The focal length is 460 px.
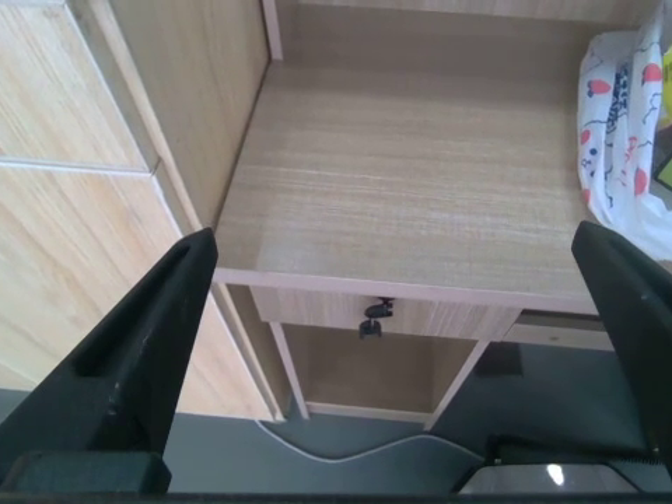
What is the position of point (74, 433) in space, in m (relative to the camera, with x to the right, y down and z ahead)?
(-0.040, 0.028, 0.071)

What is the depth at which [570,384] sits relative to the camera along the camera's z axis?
3.381ft

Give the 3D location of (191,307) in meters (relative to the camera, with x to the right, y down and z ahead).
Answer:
(-0.035, 0.013, 0.113)

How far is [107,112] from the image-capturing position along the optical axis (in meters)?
0.29

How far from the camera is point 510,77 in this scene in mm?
576

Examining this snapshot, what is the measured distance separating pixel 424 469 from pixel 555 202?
689mm

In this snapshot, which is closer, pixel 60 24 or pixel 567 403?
pixel 60 24

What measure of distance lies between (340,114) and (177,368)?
46.9 cm

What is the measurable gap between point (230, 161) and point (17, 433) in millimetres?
425

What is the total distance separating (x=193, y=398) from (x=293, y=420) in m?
0.23

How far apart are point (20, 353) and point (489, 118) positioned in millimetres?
759

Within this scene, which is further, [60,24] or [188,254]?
[60,24]

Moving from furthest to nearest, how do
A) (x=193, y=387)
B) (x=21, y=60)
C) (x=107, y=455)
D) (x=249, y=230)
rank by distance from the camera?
(x=193, y=387) > (x=249, y=230) > (x=21, y=60) > (x=107, y=455)

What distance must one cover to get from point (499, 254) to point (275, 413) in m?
0.66

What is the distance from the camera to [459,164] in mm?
491

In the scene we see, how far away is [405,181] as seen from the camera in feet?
1.56

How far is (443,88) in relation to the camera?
56.2 cm

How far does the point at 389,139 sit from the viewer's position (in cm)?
51.1

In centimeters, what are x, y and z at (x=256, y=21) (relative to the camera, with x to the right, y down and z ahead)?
(-8.8, -25.7, 52.4)

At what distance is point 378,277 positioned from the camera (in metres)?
0.41

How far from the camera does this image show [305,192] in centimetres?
46.8

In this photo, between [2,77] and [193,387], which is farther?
[193,387]

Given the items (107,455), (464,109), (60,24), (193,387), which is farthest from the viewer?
(193,387)
